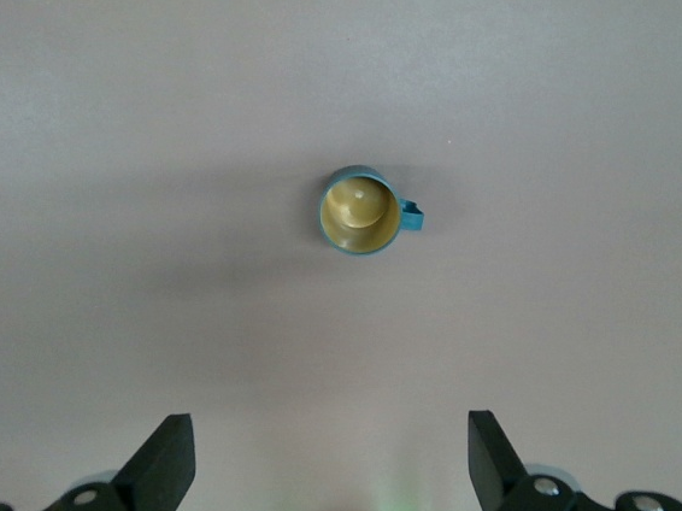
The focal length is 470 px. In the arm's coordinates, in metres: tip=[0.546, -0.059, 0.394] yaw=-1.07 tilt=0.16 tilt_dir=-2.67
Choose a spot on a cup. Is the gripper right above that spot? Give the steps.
Cup: at (363, 213)
Spot straight below the gripper: (350, 209)
Gap right in the picture ~ 0.015 m
Gap up in the picture ~ -0.005 m
Picture right, in the arm's axes = (cos(yaw), sin(yaw)) = (cos(-1.07), sin(-1.07)) = (0.480, -0.877)
Picture up, in the arm's axes = (-sin(yaw), cos(yaw)) = (0.877, 0.480)
Move = gap right * picture right + gap up * picture up = 0.015 * (0.480, -0.877) + (-0.005) * (0.877, 0.480) = (0.003, -0.016) m
New position = tip + move = (0.546, -0.059) + (0.003, -0.016) = (0.549, -0.075) m
Length of the move = sqrt(0.003**2 + (-0.016)**2) = 0.016 m
Lined up (within 0.02 m)? 0.016 < 0.02, so yes
